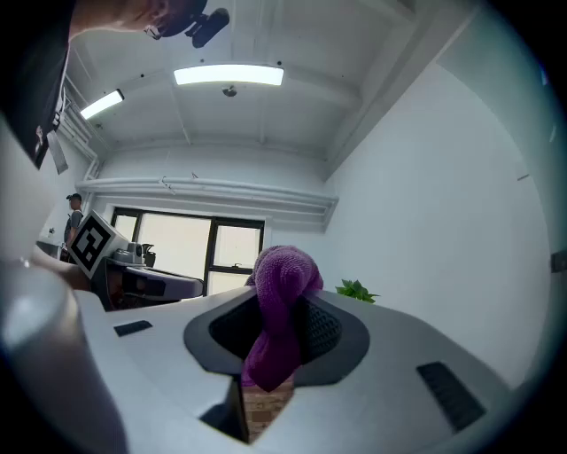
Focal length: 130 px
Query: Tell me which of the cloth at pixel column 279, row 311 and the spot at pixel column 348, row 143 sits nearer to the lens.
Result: cloth at pixel column 279, row 311
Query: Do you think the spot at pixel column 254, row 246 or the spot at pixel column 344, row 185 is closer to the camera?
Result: spot at pixel column 344, row 185
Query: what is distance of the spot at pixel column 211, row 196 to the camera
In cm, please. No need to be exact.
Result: 199
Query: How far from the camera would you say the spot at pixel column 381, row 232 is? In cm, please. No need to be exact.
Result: 112
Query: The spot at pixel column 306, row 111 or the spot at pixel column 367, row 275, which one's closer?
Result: spot at pixel column 367, row 275
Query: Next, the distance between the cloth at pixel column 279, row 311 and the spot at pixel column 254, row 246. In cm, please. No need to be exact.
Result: 238
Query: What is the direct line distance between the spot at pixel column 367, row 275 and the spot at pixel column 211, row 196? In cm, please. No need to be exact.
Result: 240
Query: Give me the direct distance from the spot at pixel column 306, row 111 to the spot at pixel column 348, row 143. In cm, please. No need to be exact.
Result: 88
